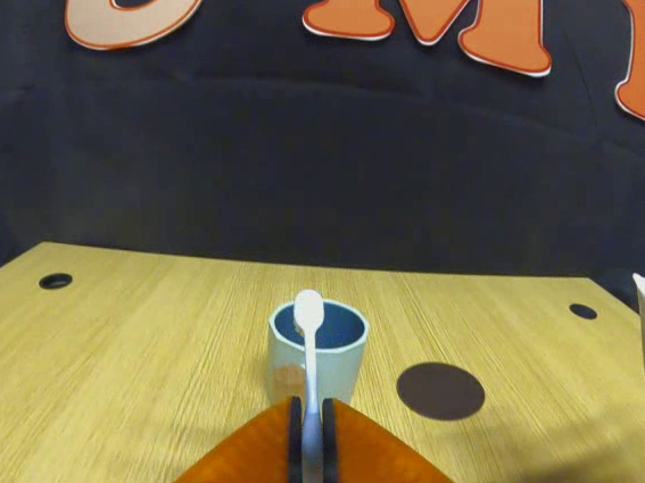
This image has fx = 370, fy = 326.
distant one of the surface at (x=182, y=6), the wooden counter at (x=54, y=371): the surface at (x=182, y=6)
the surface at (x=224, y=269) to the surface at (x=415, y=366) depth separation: 17.4 cm
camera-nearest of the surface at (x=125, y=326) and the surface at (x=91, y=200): the surface at (x=125, y=326)
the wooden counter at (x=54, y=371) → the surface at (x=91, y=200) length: 33.9 cm
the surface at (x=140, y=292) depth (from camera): 50.5 cm
